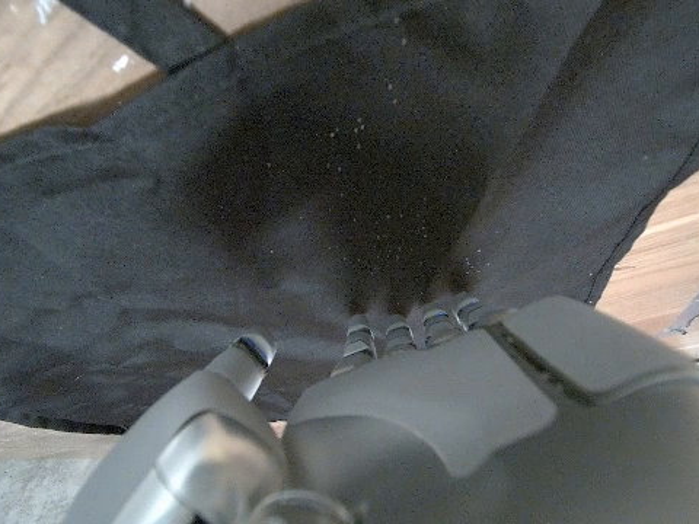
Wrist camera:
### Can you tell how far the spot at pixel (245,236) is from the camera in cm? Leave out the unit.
15.0

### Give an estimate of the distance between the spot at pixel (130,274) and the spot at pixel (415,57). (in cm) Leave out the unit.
16.3

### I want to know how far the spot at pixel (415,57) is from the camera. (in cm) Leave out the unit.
9.3

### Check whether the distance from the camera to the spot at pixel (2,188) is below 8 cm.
No.

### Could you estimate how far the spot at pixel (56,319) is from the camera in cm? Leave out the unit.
19.7

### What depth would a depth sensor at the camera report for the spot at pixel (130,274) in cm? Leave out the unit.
16.7

